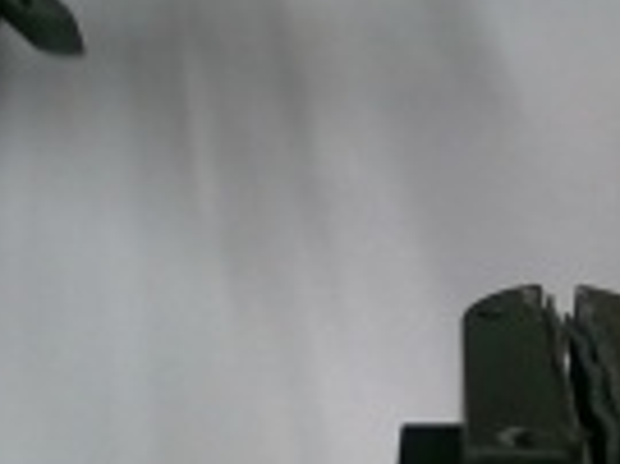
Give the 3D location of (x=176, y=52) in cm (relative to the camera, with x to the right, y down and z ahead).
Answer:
(-5.3, -7.4, 43.2)

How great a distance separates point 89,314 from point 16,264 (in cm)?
4.1

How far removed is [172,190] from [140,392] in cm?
8.3

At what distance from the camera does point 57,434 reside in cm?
35.0

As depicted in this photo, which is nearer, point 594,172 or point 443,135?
point 594,172

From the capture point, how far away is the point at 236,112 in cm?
40.6

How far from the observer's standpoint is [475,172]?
35.7 centimetres

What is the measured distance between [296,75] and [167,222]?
78 mm

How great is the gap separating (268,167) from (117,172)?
62 millimetres

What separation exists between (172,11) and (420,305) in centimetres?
18.8

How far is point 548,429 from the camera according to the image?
0.075 m

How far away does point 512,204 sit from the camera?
0.345 metres

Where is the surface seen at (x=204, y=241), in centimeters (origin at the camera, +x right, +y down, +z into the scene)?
(-3.7, 0.4, 37.7)

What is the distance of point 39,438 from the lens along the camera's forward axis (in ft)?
1.154

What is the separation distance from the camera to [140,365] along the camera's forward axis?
1.168ft

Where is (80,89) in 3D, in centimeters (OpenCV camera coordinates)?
(-9.2, -5.8, 43.7)

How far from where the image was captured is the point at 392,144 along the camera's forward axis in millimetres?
375

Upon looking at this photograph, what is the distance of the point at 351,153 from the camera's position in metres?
0.378

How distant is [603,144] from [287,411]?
5.66 inches
